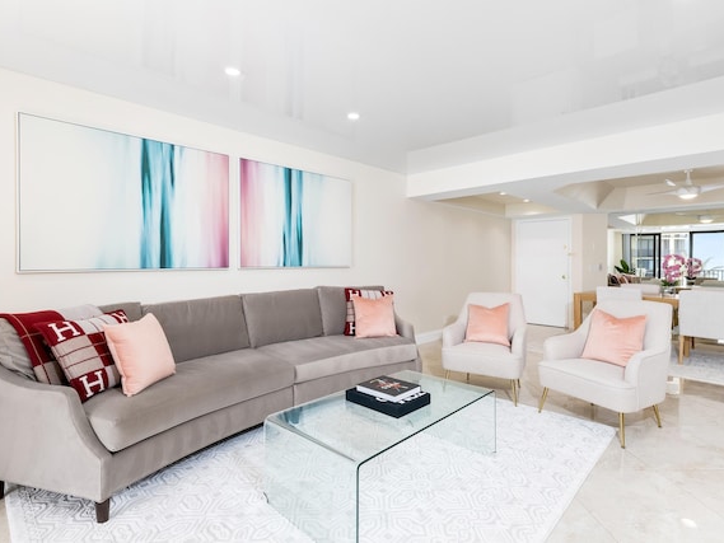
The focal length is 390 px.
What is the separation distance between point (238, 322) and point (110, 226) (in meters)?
1.13

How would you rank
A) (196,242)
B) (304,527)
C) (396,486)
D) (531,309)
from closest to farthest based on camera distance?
(304,527) < (396,486) < (196,242) < (531,309)

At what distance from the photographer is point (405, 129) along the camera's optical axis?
3.64 meters

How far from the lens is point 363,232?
461 centimetres

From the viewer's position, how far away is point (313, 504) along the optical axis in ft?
5.69

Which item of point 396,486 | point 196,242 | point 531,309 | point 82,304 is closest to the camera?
point 396,486

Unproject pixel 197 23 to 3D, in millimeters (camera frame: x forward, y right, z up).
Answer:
(2012, -859, 1298)

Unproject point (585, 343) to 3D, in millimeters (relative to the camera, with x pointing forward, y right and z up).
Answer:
(3126, 1812, -587)

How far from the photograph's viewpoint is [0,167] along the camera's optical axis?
2298 millimetres

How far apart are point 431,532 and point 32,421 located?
6.02 feet

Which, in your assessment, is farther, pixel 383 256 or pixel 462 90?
pixel 383 256

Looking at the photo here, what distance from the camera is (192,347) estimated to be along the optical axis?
2734 millimetres

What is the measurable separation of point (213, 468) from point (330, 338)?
1.47 metres

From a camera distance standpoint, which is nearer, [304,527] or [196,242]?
[304,527]

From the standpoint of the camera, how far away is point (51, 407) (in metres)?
1.69

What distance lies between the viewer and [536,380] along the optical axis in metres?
3.70

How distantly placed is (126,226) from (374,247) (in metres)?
2.71

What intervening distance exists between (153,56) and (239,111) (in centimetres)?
83

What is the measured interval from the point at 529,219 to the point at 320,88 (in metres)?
5.69

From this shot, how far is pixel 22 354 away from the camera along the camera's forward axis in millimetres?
1882

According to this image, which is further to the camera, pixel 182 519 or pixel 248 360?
pixel 248 360

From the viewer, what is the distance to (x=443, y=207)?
230 inches

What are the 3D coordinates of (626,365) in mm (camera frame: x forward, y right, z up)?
(2665, 1824, -650)
